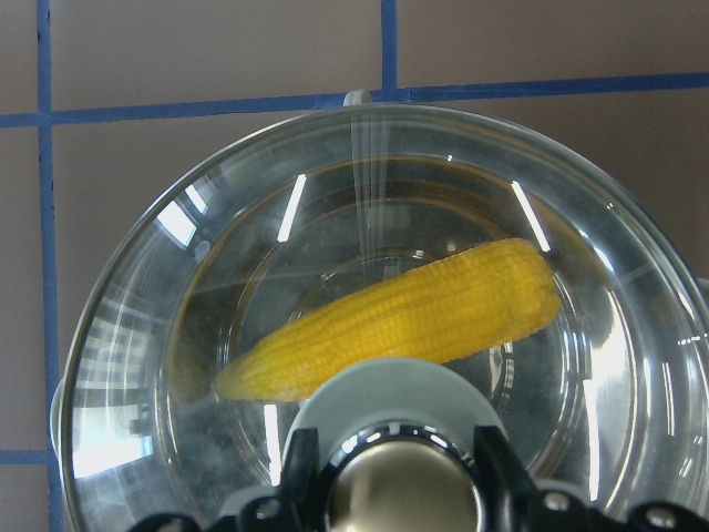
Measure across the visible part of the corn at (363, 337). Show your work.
Real size ≈ 17.9 cm
Edges: (215, 387), (553, 274)
Size in the image = √((553 − 215)² + (387 − 274)²) = 356 px
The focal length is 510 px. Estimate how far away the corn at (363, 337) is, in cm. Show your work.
Depth = focal length × real size ÷ size in the image = 510 × 17.9 ÷ 356 = 25.6 cm
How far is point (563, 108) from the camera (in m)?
0.33
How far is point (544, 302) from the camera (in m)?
0.24
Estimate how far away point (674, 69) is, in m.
0.33
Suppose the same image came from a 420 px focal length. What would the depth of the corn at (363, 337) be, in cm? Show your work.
Depth = focal length × real size ÷ size in the image = 420 × 17.9 ÷ 356 = 21.1 cm
